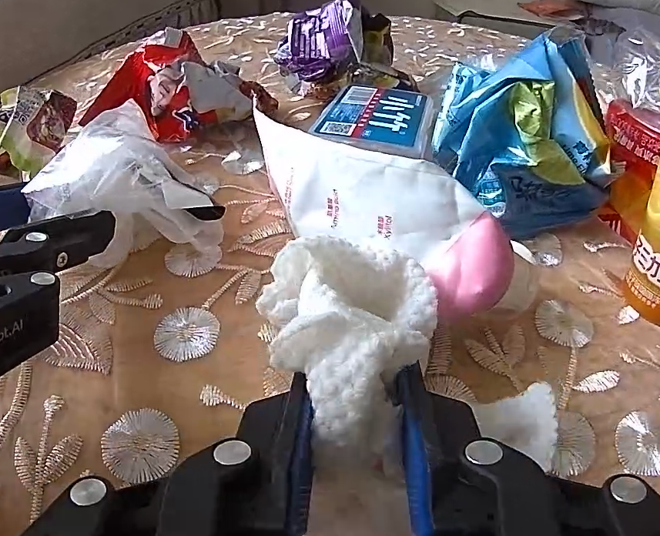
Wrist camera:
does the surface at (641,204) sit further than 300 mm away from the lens Nope
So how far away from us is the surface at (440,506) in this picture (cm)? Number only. 6.9
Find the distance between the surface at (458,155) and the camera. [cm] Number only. 18.8
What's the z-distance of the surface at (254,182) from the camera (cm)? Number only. 23.7
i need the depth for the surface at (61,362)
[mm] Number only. 146
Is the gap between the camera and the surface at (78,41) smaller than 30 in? Yep
